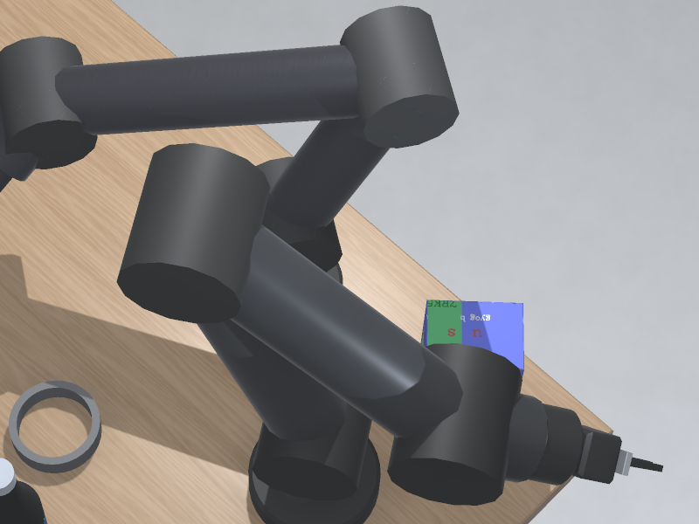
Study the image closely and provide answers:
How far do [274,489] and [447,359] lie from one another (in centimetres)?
34.0

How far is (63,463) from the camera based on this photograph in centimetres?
205.5

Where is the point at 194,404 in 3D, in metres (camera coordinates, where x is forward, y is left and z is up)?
(2.114, 0.159, -0.147)

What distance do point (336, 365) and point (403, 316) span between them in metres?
0.481

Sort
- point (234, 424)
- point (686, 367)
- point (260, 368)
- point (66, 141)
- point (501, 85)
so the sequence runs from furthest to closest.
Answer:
1. point (501, 85)
2. point (686, 367)
3. point (234, 424)
4. point (66, 141)
5. point (260, 368)

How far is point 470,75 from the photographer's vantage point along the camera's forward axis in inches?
120.89

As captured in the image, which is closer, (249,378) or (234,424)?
(249,378)

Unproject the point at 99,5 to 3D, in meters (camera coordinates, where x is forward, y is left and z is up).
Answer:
(2.336, 0.284, 0.291)

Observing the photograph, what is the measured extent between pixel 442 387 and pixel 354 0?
4.848 feet

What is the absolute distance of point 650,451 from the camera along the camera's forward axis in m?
2.800

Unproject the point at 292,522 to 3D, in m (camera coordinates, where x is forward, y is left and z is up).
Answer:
(2.021, 0.056, -0.256)

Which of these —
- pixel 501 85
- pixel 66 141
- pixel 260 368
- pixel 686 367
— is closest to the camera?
pixel 260 368

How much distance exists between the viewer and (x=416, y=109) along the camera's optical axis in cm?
179.8

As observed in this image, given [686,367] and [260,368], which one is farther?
[686,367]

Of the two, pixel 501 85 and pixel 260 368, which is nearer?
pixel 260 368

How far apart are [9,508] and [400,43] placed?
1.802 ft

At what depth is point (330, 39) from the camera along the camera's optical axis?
3093 millimetres

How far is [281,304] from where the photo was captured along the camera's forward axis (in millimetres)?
1651

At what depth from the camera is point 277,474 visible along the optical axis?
192.5 cm

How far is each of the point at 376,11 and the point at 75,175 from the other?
0.541 metres

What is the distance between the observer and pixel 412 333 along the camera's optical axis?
215.9 cm

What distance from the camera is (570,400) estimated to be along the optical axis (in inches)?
83.80

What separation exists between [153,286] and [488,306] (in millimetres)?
479
